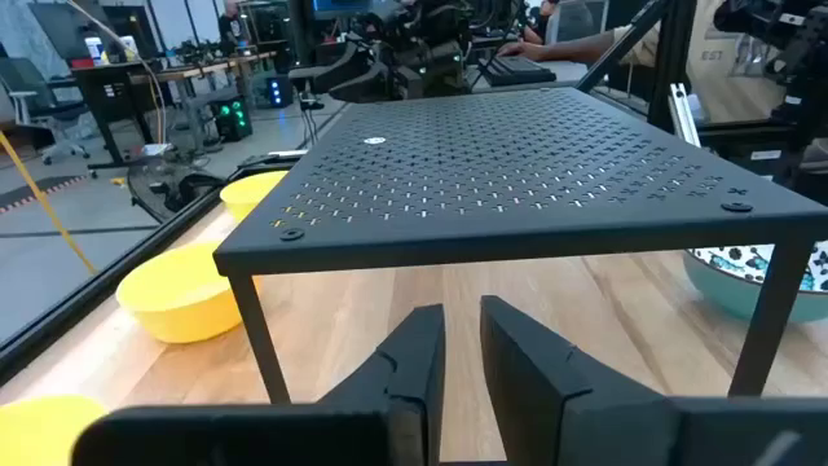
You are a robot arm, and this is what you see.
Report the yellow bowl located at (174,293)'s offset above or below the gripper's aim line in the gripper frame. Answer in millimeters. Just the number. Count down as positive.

138

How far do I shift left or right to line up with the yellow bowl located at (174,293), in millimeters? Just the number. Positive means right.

-252

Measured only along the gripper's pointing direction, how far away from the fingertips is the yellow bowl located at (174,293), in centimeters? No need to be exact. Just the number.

27

